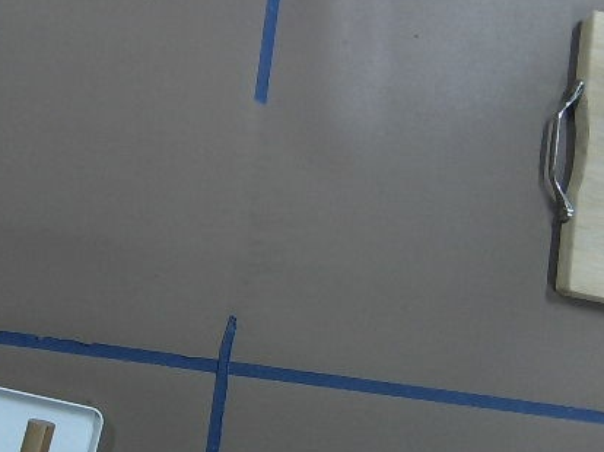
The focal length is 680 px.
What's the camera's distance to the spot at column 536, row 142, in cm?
57.9 cm
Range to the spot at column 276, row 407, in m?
0.495 m
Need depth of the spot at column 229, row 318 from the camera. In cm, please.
49.9 cm
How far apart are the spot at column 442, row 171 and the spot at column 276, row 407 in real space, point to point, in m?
0.228 m
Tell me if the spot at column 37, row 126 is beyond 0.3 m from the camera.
yes
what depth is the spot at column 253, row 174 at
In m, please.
0.522 m
